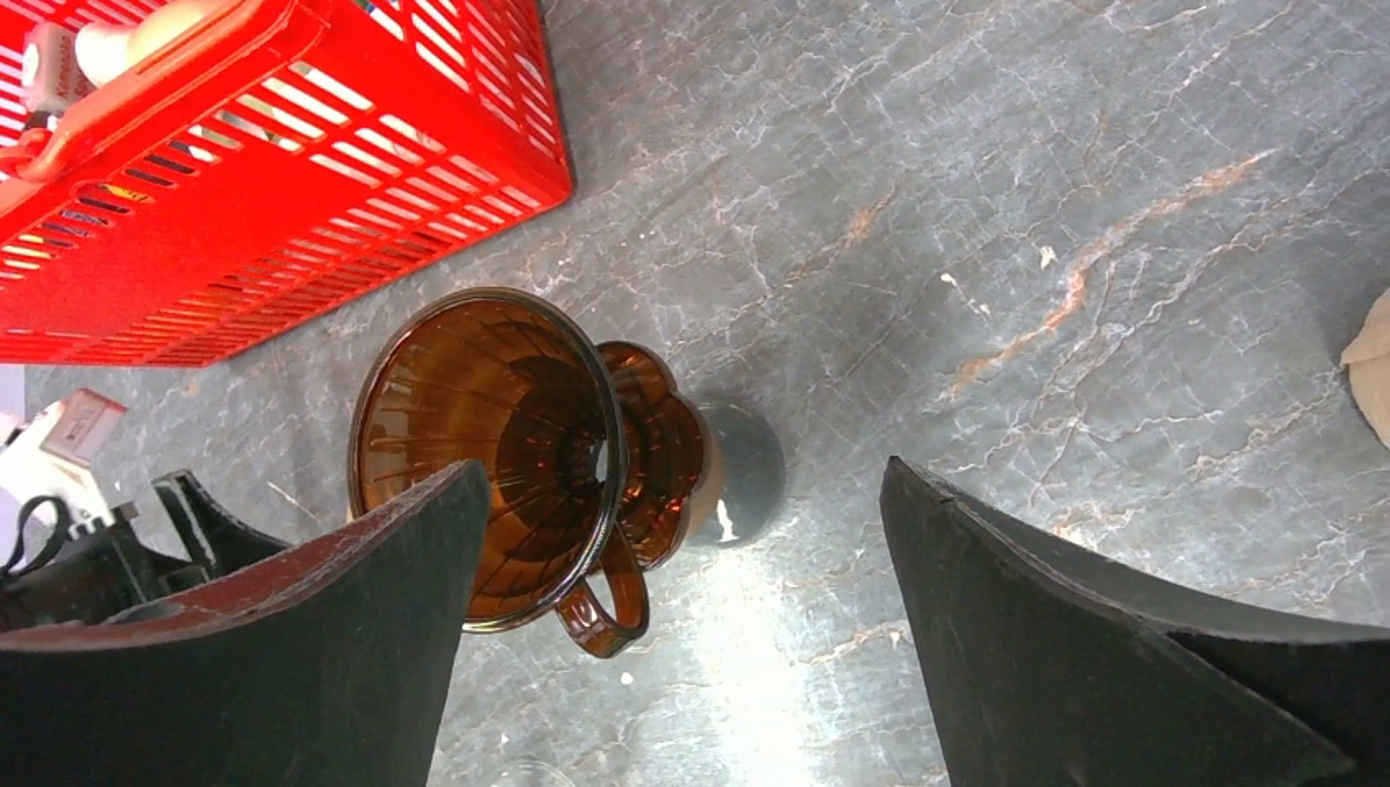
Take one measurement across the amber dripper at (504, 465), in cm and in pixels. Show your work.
Real span ≈ 12.4 cm
Endpoints: (361, 396), (676, 548)
Span in pixels = √((676 − 361)² + (548 − 396)²) = 350 px
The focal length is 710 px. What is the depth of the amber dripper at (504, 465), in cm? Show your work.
Depth = focal length × real span ÷ span in pixels = 710 × 12.4 ÷ 350 = 25.2 cm
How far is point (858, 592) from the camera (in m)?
0.368
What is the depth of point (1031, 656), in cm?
8.5
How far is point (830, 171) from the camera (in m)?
0.400
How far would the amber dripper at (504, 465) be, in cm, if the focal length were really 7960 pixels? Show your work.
Depth = focal length × real span ÷ span in pixels = 7960 × 12.4 ÷ 350 = 282.0 cm
